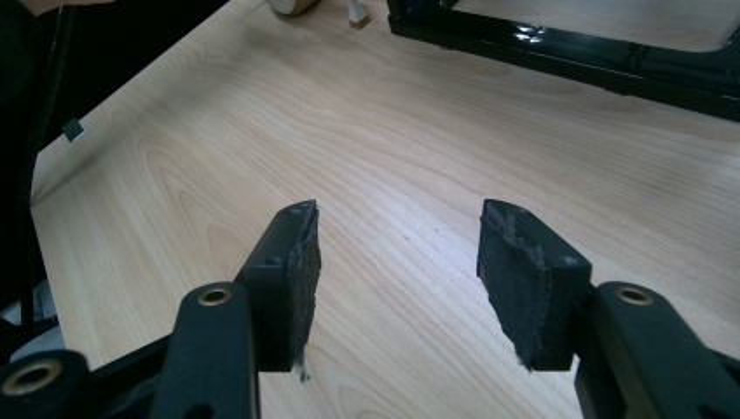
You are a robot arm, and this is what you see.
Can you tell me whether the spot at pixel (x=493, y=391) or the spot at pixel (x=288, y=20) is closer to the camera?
For the spot at pixel (x=493, y=391) versus the spot at pixel (x=288, y=20), closer to the camera is the spot at pixel (x=493, y=391).
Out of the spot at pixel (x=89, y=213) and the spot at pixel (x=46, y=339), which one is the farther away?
As for the spot at pixel (x=89, y=213) and the spot at pixel (x=46, y=339), the farther away is the spot at pixel (x=89, y=213).
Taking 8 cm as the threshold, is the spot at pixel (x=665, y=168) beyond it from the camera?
Yes.
